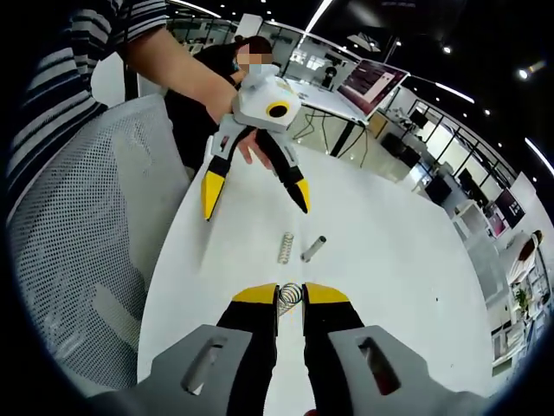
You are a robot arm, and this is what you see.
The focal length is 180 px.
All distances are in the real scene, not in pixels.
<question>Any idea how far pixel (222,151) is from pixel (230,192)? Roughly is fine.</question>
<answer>roughly 14 centimeters</answer>
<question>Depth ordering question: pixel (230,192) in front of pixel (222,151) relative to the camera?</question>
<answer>no</answer>
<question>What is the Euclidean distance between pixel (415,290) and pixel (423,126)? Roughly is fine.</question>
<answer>roughly 489 centimeters</answer>
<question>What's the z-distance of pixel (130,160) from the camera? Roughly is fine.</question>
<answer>roughly 17 centimeters</answer>
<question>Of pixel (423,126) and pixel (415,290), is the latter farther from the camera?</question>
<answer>no</answer>
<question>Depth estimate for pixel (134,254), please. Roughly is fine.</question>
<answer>roughly 18 centimeters</answer>
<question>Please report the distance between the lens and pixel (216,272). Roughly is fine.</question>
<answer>roughly 22 centimeters</answer>
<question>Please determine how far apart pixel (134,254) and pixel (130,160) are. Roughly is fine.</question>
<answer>roughly 12 centimeters</answer>
